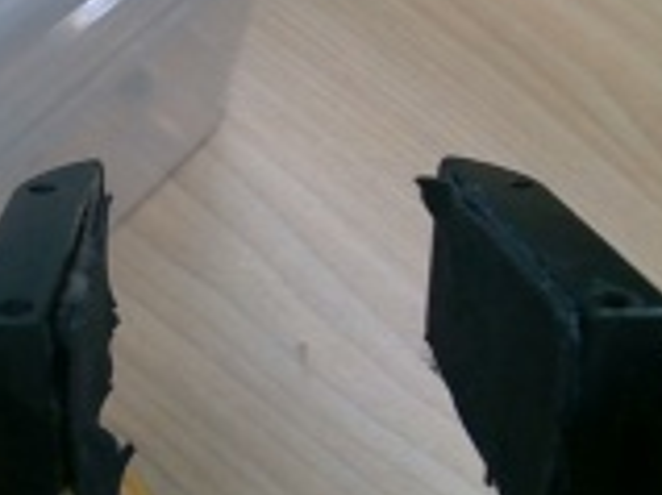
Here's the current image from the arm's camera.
Input: How far from the camera would you say the spot at (293, 81) is? Report lengths in centimetres. A rough figure will do.
Output: 27cm
Input: How far from the spot at (285, 343) is the spot at (472, 89)? Report lengths in centimetres. A rough figure will do.
Output: 10cm
Input: Estimate the distance from the camera to the spot at (472, 89). Report lengths in centimetres. A rough figure will do.
Output: 29cm
Input: The spot at (85, 243) or the spot at (468, 147): which one is nearer the camera?
Output: the spot at (85, 243)
